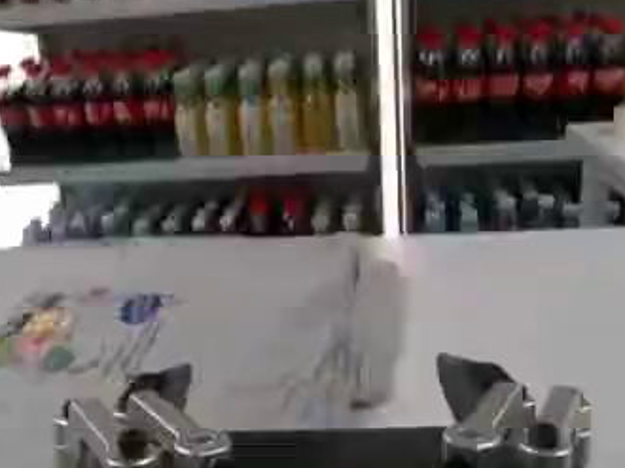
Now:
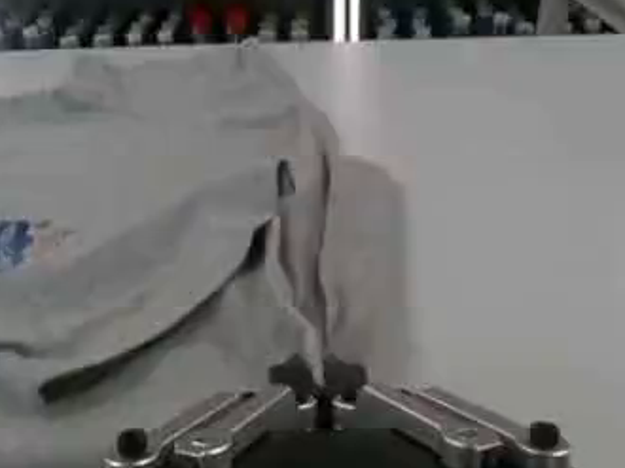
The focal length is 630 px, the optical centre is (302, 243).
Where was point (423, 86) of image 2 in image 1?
[447, 283]
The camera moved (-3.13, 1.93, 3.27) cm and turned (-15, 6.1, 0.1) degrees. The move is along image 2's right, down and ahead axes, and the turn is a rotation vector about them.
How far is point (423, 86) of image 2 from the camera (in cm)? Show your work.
In image 1: (447, 283)
Lens distortion: small
Corrected for the turn = (447, 283) rotated by (15, -6.1, -0.1) degrees = (379, 117)
Shift in x = 379 - 423 = -44 px
Pixels from centre = 379 - 302 = 77 px
Depth = (focal length × move right - pixels from centre × move ahead) / shift = (630 × (-3.13) - 77 × 3.27) / (-44) = (-1971.9 - 251.79) / (-44) = -2223.69 / (-44) = 50.5 cm
